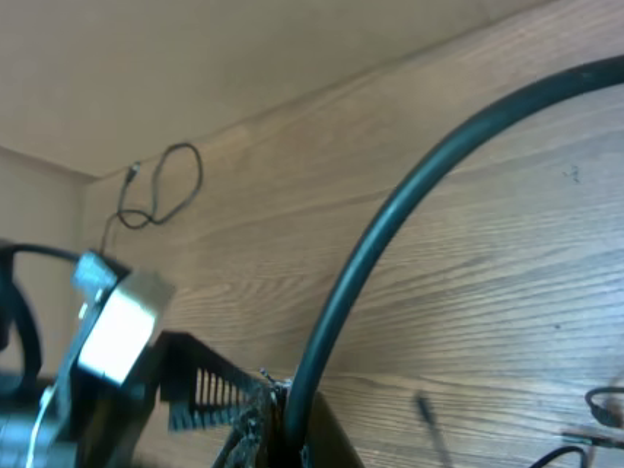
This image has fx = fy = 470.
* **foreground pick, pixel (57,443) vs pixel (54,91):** pixel (57,443)
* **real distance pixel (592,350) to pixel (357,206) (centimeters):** 28.9
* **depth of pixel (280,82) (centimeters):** 64.2
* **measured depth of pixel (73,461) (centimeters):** 19.9
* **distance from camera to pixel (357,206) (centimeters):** 58.7
